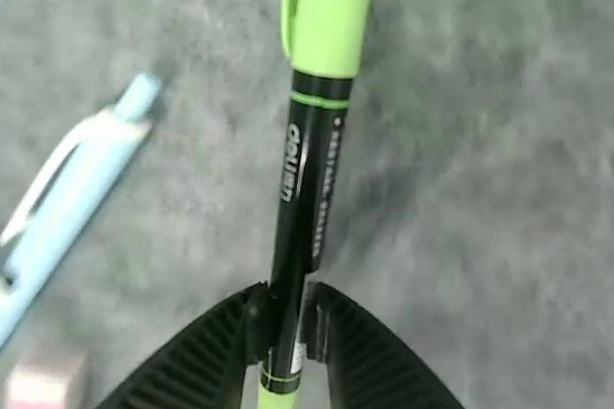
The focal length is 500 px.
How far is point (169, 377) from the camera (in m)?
0.094
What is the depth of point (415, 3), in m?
0.100
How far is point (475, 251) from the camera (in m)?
0.128
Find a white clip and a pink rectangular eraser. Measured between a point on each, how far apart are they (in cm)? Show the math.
White clip: pixel (54, 164), depth ≈ 11.6 cm
Pink rectangular eraser: pixel (37, 406), depth ≈ 14.4 cm
Offset in the image plane ≈ 6.8 cm
Depth offset = 14.4 - 11.6 = 2.8 cm
Straight-line distance = √(offset in the image plane² + depth offset²) = √(6.8² + 2.8²) = 7.4 cm
